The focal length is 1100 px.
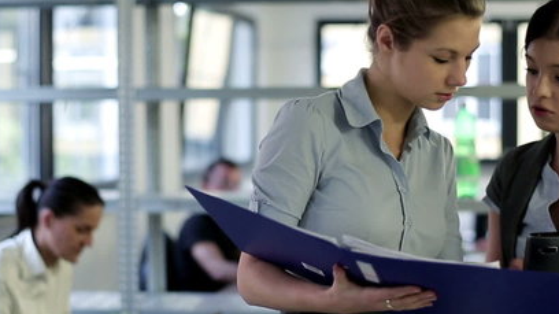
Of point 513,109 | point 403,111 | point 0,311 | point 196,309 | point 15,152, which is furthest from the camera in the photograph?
point 513,109

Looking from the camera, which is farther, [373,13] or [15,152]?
[15,152]

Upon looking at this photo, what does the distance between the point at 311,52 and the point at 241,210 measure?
9.00 metres

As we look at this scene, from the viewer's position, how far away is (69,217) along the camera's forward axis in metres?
3.18

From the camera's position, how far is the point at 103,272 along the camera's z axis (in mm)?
6100

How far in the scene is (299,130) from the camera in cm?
147

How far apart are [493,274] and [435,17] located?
1.20 feet

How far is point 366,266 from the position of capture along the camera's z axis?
133 centimetres

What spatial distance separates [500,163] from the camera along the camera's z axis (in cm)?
186

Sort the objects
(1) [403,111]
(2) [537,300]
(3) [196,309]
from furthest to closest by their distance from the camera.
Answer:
(3) [196,309] > (1) [403,111] > (2) [537,300]

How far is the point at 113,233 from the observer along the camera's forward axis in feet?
20.4

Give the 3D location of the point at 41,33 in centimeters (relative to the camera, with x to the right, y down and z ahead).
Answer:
(-116, -60, 542)

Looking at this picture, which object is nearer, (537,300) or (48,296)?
(537,300)

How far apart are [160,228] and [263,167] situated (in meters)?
2.59

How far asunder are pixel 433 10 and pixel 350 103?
6.8 inches

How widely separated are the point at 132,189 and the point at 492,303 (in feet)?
8.45

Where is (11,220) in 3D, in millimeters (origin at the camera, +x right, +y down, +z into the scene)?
(-1247, 294, 5148)

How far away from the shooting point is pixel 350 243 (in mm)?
1330

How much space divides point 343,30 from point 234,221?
29.5 ft

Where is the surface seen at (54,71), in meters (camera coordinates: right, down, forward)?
(-1.18, -0.44, 5.77)

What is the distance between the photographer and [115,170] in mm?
6662

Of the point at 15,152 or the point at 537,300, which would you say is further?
the point at 15,152

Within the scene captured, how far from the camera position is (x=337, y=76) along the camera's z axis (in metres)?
10.3
